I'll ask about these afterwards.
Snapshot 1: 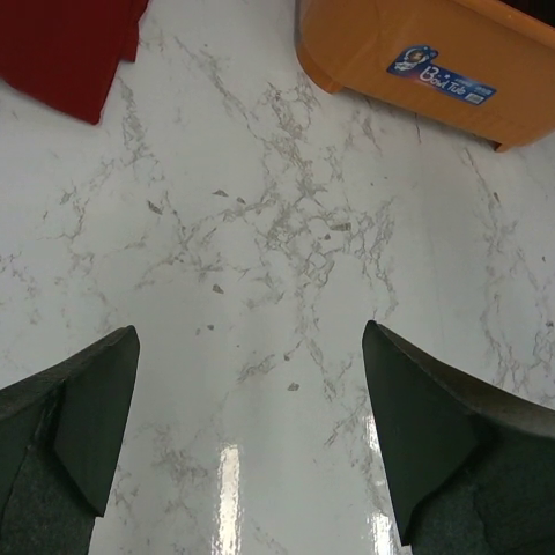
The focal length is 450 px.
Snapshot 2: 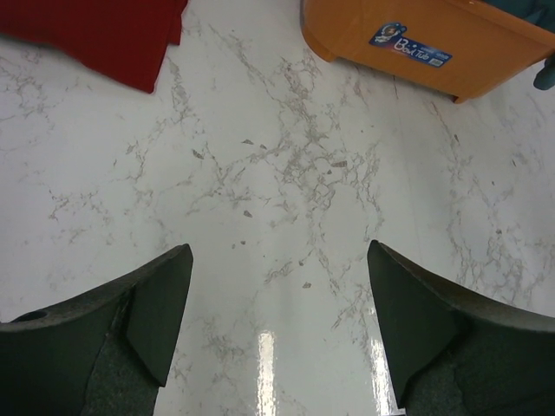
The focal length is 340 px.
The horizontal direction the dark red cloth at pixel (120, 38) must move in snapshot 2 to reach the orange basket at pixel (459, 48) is right.
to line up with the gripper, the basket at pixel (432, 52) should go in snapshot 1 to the left.
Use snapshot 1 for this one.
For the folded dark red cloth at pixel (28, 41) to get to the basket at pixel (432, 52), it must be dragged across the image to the right.
